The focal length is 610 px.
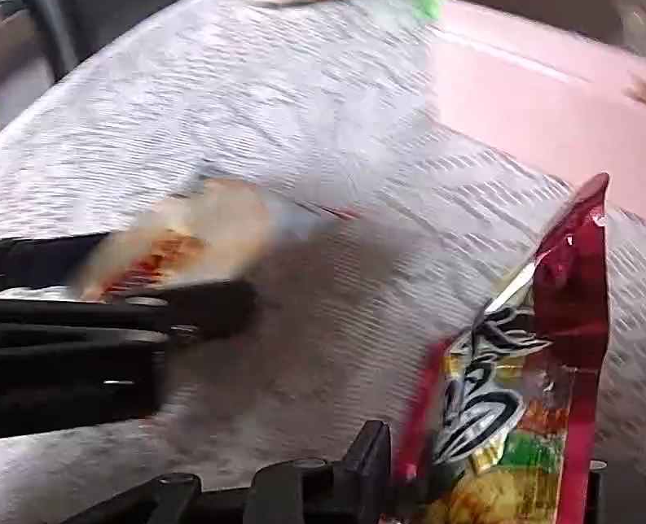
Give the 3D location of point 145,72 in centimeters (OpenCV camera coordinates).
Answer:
(-12.2, -12.5, 38.2)

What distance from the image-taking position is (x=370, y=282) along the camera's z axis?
0.217m

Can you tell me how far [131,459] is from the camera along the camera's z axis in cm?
18.3

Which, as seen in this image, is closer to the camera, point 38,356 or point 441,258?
point 38,356

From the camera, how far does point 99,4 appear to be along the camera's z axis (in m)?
0.861

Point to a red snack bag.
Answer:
(512, 421)

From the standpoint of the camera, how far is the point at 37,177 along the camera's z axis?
316 mm

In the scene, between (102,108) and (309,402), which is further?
(102,108)

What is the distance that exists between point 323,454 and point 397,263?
79 mm

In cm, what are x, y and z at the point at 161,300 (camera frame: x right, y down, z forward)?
(-4.6, 1.0, 16.7)

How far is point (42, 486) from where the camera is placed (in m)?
0.180

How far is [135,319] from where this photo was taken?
0.487 feet

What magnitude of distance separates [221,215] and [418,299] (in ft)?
0.258

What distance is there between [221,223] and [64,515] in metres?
0.116

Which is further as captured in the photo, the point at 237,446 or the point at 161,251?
the point at 161,251

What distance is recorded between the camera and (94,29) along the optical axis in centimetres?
91.3

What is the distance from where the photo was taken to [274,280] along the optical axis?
0.226 m

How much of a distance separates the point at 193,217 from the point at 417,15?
0.234 metres

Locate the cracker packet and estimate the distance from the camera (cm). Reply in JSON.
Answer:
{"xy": [178, 250], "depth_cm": 21.7}
